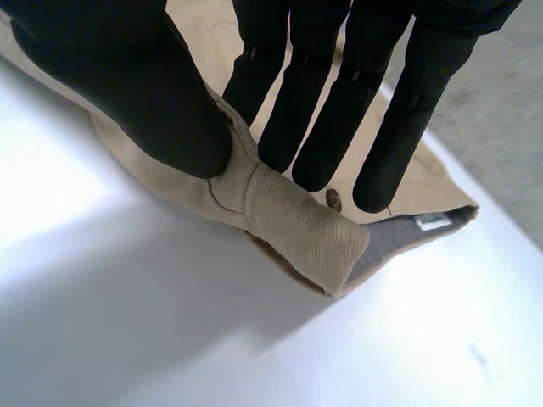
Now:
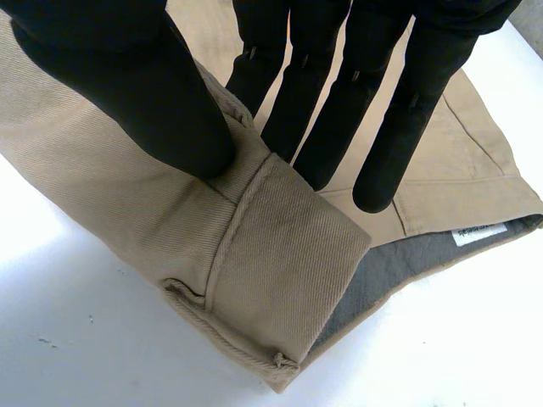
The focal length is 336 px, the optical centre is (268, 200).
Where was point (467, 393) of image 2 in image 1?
out of view
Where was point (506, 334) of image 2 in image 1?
out of view
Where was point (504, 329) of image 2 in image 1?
out of view
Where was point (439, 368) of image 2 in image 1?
out of view
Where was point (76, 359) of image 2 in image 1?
out of view
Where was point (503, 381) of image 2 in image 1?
out of view
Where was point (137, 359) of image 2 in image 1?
out of view
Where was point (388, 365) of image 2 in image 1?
out of view
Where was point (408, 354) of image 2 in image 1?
out of view
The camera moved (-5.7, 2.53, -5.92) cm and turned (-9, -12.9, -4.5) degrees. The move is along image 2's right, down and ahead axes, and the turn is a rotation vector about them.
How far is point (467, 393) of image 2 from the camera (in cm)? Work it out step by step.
In image 1: out of view, so can't triangulate
Depth ≈ 20.6 cm
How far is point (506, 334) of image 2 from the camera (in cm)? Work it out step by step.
In image 1: out of view, so can't triangulate
Depth ≈ 23.8 cm
